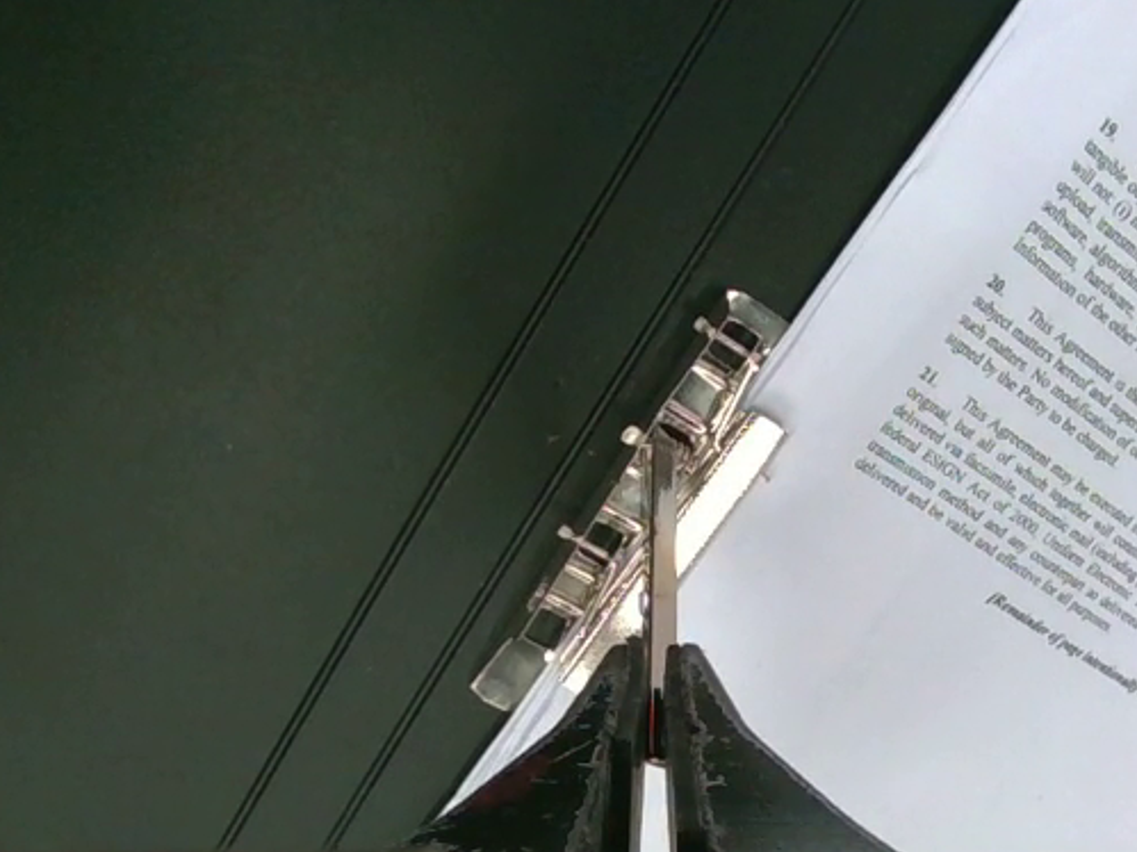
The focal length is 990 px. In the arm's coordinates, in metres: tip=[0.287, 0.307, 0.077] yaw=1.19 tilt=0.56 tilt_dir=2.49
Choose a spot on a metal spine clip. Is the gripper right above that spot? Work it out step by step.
Metal spine clip: at (584, 609)
Going straight down, the gripper lands at: (613, 536)
Offset right in the picture ≈ -0.006 m
Offset up in the picture ≈ -0.017 m
Picture right, in the arm's axes = (cos(yaw), sin(yaw)) = (cos(1.19), sin(1.19)) = (0.372, 0.928)
Picture up, in the arm's axes = (-sin(yaw), cos(yaw)) = (-0.928, 0.372)
Move = offset right * picture right + offset up * picture up = -0.006 * (0.372, 0.928) + (-0.017) * (-0.928, 0.372) = (0.014, -0.012) m
Goal = tip + move = (0.287, 0.307) + (0.014, -0.012) = (0.301, 0.295) m
Distance to move = sqrt(0.014^2 + (-0.012)^2) = 0.018 m
Lined up (within 0.02 m)? 0.018 < 0.02, so yes
